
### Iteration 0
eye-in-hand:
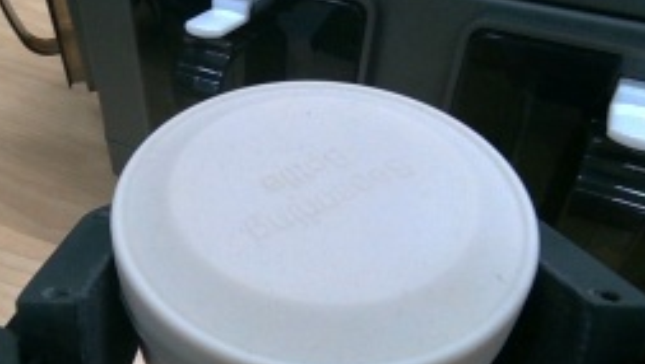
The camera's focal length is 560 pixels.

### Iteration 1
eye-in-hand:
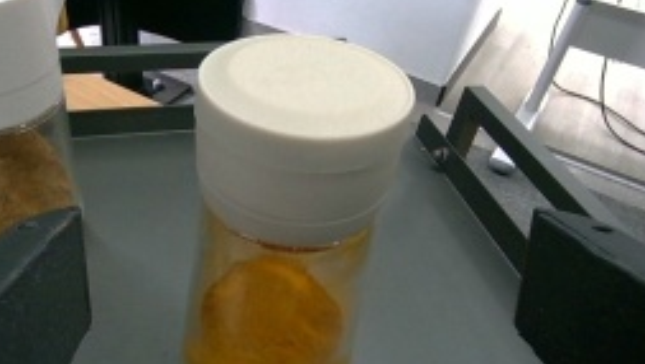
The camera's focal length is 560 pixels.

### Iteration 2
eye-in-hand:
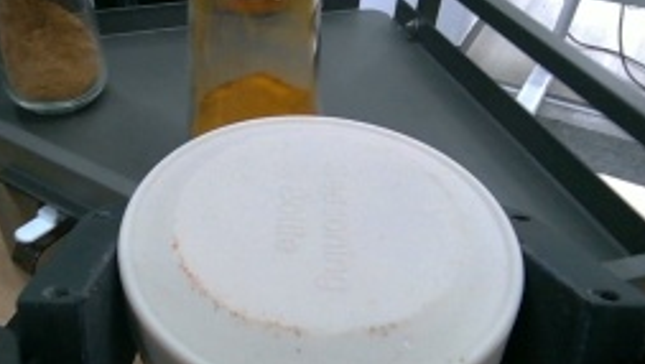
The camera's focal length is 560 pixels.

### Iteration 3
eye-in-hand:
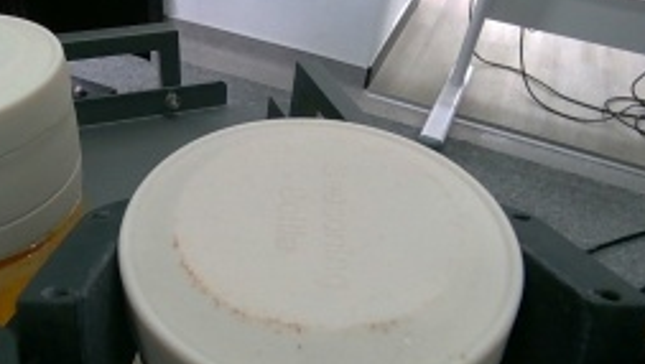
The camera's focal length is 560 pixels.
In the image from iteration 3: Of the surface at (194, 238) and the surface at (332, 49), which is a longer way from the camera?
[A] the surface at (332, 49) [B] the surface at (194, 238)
A
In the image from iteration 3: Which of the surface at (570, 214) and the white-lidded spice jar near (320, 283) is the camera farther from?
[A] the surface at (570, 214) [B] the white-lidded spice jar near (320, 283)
A
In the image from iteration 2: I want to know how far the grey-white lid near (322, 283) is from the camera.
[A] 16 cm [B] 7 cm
B
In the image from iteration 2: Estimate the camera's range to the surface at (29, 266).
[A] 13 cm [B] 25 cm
B
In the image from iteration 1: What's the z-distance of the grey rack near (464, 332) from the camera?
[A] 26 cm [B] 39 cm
A
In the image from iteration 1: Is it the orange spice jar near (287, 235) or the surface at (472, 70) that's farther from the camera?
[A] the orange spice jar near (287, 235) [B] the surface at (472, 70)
B
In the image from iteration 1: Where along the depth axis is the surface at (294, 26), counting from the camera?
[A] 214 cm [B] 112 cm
A
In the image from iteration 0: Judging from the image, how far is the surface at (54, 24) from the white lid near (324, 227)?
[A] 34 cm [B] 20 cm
B
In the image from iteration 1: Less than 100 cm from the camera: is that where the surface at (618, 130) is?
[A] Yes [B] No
B
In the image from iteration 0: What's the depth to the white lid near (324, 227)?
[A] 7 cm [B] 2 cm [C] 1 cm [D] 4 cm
A
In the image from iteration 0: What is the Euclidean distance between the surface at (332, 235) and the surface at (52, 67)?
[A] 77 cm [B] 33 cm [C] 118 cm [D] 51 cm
B
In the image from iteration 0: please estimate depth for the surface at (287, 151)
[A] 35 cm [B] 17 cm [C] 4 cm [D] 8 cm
D
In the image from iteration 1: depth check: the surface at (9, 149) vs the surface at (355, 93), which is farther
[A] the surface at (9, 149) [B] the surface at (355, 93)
A
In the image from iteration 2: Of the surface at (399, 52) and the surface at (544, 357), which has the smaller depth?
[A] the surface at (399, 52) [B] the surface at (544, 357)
B
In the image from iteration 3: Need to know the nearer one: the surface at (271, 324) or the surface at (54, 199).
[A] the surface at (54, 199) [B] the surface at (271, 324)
B
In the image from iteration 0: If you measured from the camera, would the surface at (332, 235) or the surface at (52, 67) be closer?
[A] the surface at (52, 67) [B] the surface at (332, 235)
B
